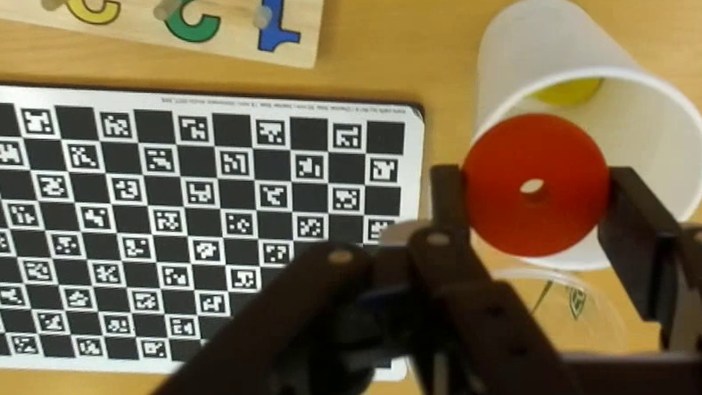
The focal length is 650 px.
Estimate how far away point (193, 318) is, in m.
0.399
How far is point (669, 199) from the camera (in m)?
0.253
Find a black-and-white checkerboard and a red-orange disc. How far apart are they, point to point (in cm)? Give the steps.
Black-and-white checkerboard: pixel (102, 211), depth ≈ 36.4 cm
Red-orange disc: pixel (530, 216), depth ≈ 16.7 cm
Offset in the image plane ≈ 20.5 cm
Depth offset = 36.4 − 16.7 = 19.7 cm
Distance = √(offset in the image plane² + depth offset²) = √(20.5² + 19.7²) = 28.4 cm
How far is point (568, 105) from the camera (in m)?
0.326
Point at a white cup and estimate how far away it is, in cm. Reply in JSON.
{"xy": [545, 46], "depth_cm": 24.3}
